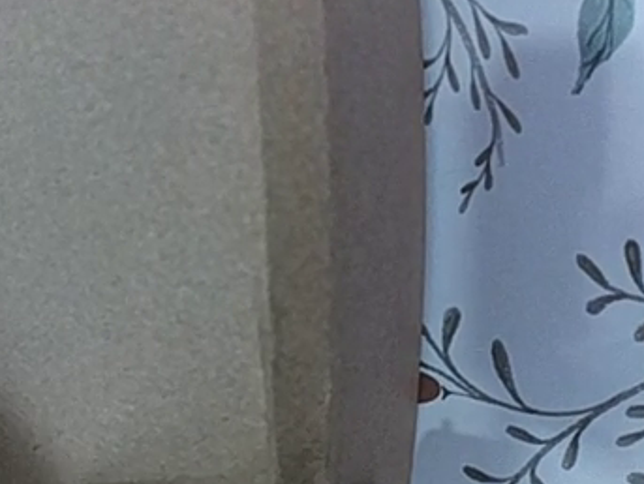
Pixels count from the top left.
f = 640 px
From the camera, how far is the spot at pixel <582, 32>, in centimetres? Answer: About 9.3 centimetres
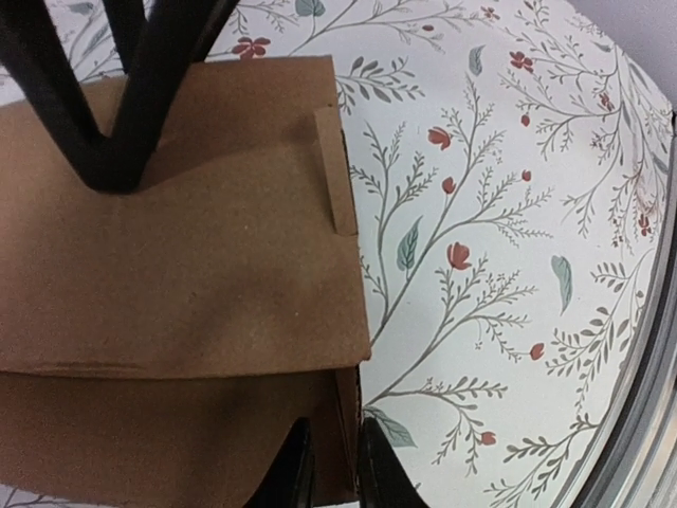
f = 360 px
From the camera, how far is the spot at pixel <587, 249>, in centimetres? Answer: About 15.6 centimetres
